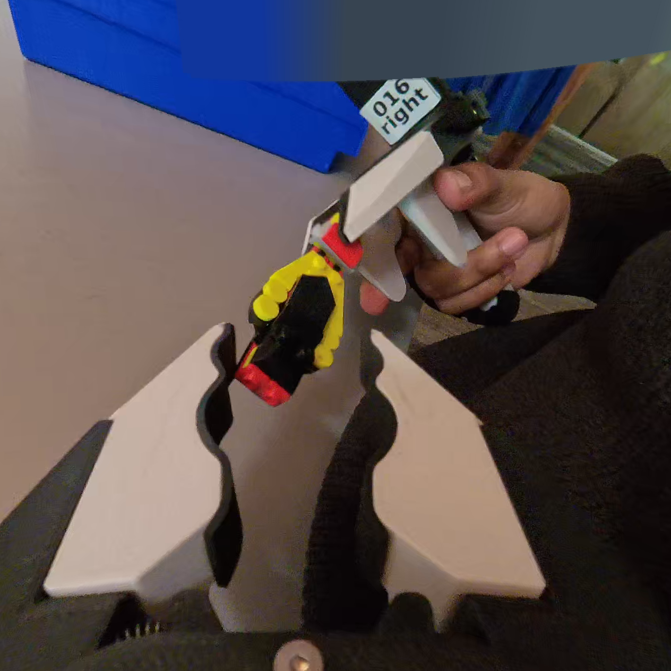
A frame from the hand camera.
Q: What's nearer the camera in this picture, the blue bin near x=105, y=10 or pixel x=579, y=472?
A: pixel x=579, y=472
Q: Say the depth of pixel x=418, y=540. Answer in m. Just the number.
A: 0.067
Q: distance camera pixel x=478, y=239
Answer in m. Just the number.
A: 0.267
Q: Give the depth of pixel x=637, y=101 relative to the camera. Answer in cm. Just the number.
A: 368.2
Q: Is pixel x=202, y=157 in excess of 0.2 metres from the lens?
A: Yes.
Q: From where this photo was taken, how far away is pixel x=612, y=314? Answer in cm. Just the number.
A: 21.6
